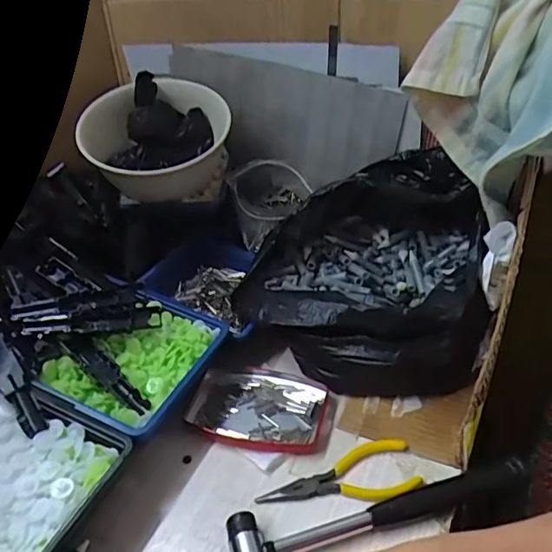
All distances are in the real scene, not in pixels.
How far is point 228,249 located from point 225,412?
0.20 m

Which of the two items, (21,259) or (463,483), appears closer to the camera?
(463,483)

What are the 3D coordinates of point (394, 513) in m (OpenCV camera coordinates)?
(0.088, 0.176, 0.390)

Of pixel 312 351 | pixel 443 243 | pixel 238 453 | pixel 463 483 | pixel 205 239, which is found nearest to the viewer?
pixel 463 483

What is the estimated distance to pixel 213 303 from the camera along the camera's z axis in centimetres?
57.6

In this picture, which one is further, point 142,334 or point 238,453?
point 142,334

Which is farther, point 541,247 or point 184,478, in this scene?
point 541,247

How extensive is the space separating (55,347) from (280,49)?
39.1cm

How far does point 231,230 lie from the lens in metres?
0.61

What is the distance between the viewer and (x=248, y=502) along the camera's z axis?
16.47 inches

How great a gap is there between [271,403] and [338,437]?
0.234 feet

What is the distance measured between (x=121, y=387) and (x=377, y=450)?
0.729 ft

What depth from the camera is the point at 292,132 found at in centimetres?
64.2

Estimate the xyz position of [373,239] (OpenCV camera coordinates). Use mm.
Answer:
(109, -40, 585)

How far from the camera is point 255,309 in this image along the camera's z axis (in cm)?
50.8

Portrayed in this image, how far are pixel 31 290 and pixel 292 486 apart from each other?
0.31m

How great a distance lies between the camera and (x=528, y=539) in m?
0.28

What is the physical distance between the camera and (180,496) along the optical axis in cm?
42.6

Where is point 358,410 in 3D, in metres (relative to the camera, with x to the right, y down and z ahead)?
(0.075, 0.122, 0.479)

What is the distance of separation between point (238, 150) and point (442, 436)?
409 mm

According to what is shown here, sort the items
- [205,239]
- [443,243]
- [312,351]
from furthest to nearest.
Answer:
[205,239] → [443,243] → [312,351]

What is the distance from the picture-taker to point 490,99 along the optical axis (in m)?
0.48

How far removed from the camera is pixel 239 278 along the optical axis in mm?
605
